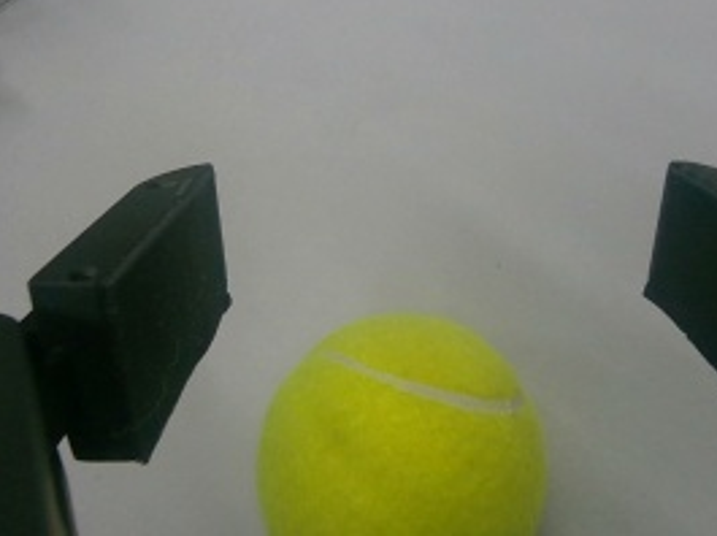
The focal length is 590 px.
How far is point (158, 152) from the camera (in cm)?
24.7
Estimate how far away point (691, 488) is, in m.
0.149
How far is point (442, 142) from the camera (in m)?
0.222
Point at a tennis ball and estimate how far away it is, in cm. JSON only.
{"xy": [404, 453], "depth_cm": 11.0}
